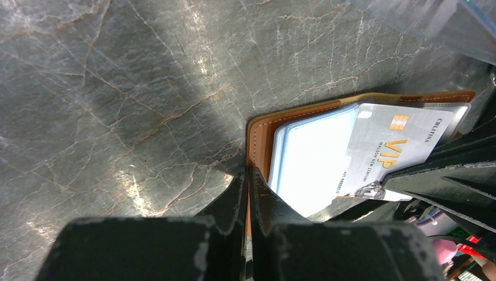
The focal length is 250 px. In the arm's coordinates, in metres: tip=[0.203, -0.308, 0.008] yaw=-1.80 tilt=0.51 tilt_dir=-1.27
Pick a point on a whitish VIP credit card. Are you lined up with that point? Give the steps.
Whitish VIP credit card: pixel (396, 133)
Spot straight below the gripper: (246, 170)
Gap right in the picture: about 0.093 m
Gap up in the picture: about 0.014 m
Picture right, in the arm's axes = (cos(yaw), sin(yaw)) = (cos(-1.80), sin(-1.80)) = (-0.227, -0.974)
Picture up, in the arm's axes = (-sin(yaw), cos(yaw)) = (0.974, -0.227)
Move = gap right * picture right + gap up * picture up = 0.093 * (-0.227, -0.974) + 0.014 * (0.974, -0.227) = (-0.007, -0.094) m
New position = tip + move = (0.203, -0.308) + (-0.007, -0.094) = (0.196, -0.402) m
Distance to move = sqrt((-0.007)^2 + (-0.094)^2) = 0.094 m
Lined up (within 0.02 m)? 0.094 >= 0.02, so no
